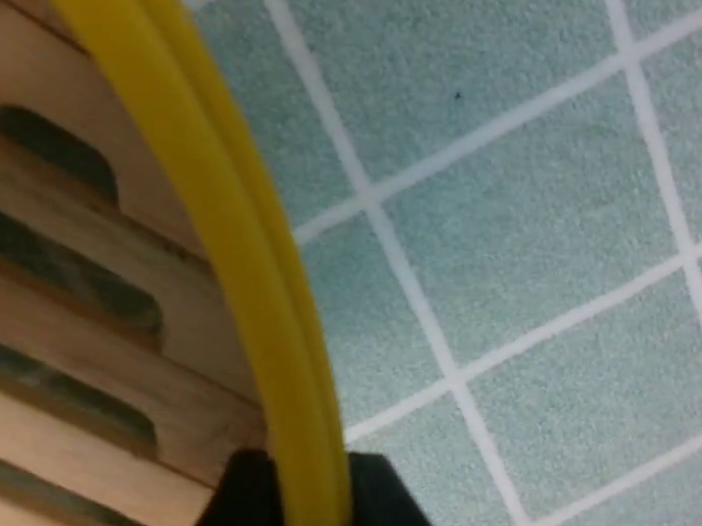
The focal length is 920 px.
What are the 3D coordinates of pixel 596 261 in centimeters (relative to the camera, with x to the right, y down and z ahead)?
(4.1, 0.0, 15.8)

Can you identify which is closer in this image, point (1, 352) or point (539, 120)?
point (1, 352)

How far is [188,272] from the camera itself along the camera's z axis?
112 millimetres

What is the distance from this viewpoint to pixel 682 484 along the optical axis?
18.2cm

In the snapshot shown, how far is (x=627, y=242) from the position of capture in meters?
0.158

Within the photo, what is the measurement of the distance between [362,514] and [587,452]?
0.087 metres

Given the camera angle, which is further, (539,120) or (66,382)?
(539,120)

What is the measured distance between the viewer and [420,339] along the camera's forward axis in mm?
154

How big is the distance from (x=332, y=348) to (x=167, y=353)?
3.9 centimetres

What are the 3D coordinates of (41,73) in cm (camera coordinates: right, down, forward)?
(-3.4, -2.1, 10.0)

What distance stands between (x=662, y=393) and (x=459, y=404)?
0.040 m

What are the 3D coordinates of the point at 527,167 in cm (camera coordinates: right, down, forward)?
(2.7, -1.5, 14.7)

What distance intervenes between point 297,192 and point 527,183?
0.037 m

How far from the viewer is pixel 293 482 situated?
85 millimetres

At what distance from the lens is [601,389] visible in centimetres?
16.8

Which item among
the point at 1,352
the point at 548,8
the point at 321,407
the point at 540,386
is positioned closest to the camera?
the point at 321,407

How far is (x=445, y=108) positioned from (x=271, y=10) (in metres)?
0.030

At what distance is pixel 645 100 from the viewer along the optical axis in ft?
0.488

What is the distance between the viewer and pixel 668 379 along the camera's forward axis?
0.172m

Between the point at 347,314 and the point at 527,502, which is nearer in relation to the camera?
the point at 347,314

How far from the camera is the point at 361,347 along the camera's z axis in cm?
15.1

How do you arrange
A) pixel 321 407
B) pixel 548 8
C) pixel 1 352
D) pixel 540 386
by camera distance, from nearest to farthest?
pixel 321 407
pixel 1 352
pixel 548 8
pixel 540 386

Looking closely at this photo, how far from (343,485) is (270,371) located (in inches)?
0.64
